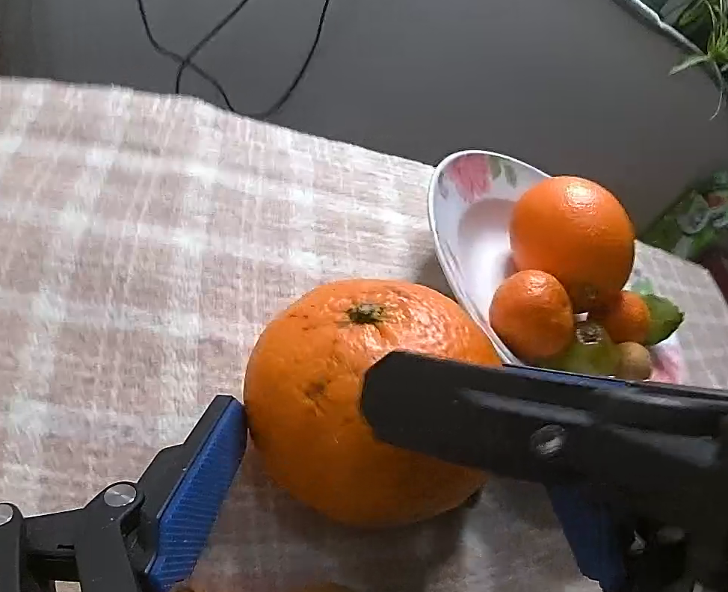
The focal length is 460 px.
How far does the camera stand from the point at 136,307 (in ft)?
0.48

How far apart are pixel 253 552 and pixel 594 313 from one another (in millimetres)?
197

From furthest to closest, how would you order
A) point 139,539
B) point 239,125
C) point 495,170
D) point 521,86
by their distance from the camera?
point 521,86
point 495,170
point 239,125
point 139,539

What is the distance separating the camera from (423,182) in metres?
0.27

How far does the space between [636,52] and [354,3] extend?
406 millimetres

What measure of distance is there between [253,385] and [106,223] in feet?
0.32

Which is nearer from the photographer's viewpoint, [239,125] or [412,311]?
[412,311]

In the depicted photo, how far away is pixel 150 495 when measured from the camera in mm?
76

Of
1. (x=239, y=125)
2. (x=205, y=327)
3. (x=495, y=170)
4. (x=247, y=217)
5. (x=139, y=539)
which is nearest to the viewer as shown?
(x=139, y=539)

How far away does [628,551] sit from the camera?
62 millimetres

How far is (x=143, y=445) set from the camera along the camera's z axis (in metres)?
0.12

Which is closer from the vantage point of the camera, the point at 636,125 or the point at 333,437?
the point at 333,437

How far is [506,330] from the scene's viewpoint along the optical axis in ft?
0.61

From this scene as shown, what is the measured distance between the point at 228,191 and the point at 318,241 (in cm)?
4.6

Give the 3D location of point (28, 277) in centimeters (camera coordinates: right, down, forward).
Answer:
(-11.8, -0.5, 13.0)

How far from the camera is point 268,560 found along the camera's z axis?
117mm

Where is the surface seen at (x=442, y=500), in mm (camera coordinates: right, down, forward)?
(19, 51, 105)

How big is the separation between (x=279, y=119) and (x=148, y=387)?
477mm

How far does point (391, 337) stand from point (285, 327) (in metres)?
0.03

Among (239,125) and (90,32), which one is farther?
(90,32)

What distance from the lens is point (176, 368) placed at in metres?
0.14

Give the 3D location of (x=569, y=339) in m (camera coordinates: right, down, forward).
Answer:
(0.091, 0.020, 0.189)

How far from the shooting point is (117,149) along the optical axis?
179 millimetres
